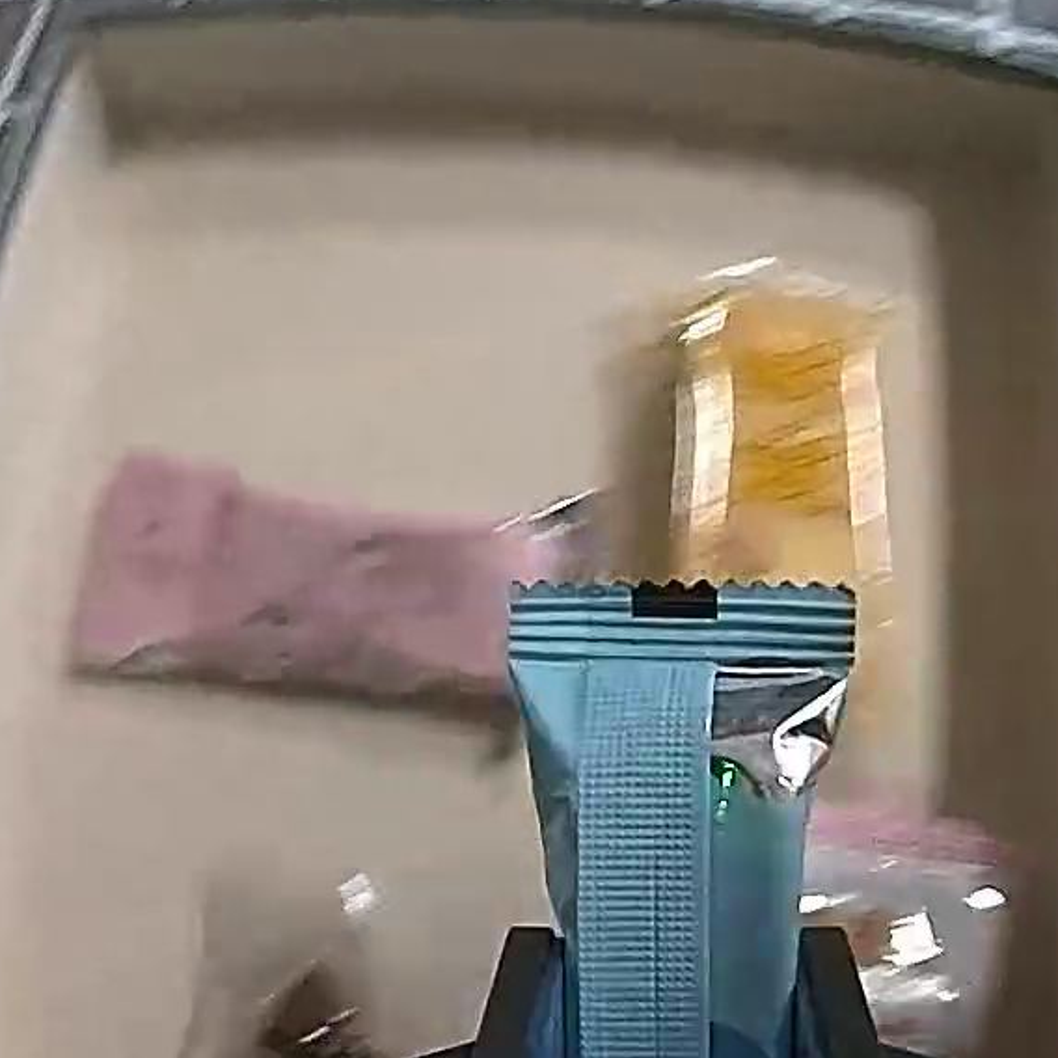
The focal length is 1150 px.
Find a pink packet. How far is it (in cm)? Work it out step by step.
Pixel: (272, 593)
Edge pixels: (317, 699), (337, 505)
Size in pixels = √((337 - 317)² + (699 - 505)²) = 195 px
True size ≈ 3.3 cm
Depth = focal length × true size / size in pixels = 1150 × 3.3 / 195 = 19.5 cm
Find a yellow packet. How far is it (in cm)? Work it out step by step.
Pixel: (785, 444)
Edge pixels: (673, 480), (885, 486)
Size in pixels = √((885 - 673)² + (486 - 480)²) = 212 px
True size ≈ 3.7 cm
Depth = focal length × true size / size in pixels = 1150 × 3.7 / 212 = 20.1 cm
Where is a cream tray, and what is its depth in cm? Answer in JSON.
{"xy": [366, 230], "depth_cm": 20.5}
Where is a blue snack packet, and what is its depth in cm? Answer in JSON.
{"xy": [682, 900], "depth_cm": 11.7}
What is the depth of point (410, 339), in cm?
20.2
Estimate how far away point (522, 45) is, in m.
0.193
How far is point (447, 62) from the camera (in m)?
0.197
